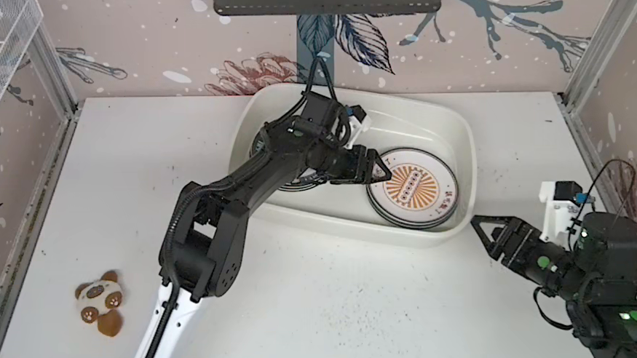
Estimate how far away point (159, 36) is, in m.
1.144
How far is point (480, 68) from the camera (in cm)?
121.8
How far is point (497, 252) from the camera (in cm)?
72.7
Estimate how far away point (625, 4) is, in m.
1.048
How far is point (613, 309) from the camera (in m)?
0.595
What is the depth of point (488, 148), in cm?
113.3
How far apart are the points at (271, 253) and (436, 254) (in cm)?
30.5
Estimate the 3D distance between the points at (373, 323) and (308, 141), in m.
0.336
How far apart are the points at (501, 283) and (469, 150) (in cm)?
25.2
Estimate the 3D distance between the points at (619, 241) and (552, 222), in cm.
12.8
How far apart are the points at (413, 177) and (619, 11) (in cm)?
53.3
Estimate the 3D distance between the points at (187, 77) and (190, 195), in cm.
61.8
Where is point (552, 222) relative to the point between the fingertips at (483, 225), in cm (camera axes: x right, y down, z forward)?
6.1, -1.7, -9.0
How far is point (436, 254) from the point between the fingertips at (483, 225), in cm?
18.6
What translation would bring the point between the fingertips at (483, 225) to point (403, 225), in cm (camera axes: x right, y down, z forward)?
-8.5, 2.7, 18.2
